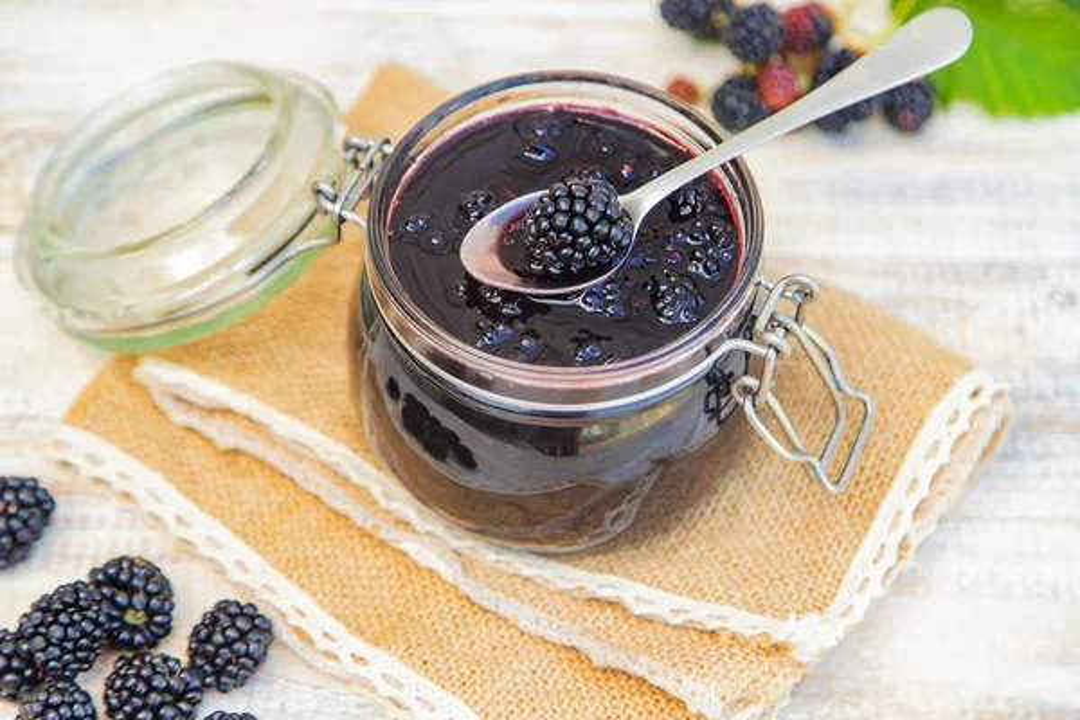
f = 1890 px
Q1. How long would a straight line from the glass jar at 420,395 to pixel 980,116 be (mm)? Answer in a sentence.
A1. The distance from the glass jar at 420,395 to pixel 980,116 is 236 mm.

Q2. How long would a straight line from the blackberry at 576,227 to the glass lid at 182,204 be (mm)? Answer in a sentence.
A2. The distance from the blackberry at 576,227 to the glass lid at 182,204 is 169 mm.

Q3. How long would a straight line from pixel 441,344 to pixel 807,416 be (mm)? Answer in a sentence.
A3. The distance from pixel 441,344 to pixel 807,416 is 123 mm.

Q4. Distance of the glass lid from the lens (mm)? Answer in a sentence.
A4. The photo places the glass lid at a depth of 535 mm.

Q5. Which is further into the scene, pixel 807,416 or the blackberry at 576,227? Answer in a sentence.
A5. Comparing the blackberry at 576,227 and pixel 807,416, the more distant object is pixel 807,416.

Q6. what is distance of the glass jar at 420,395 to the camera
Give it in mm. Answer in a sentence.
A6. The glass jar at 420,395 has a depth from the camera of 428 mm.

Q7. Which object, pixel 243,92 or pixel 441,344, has more distance to the camera? Answer in a sentence.
A7. Between pixel 243,92 and pixel 441,344, the greater distance from the camera belongs to pixel 243,92.

Q8. Is pixel 980,116 at less than 1400 mm from the camera? (Y/N)
A8. Y

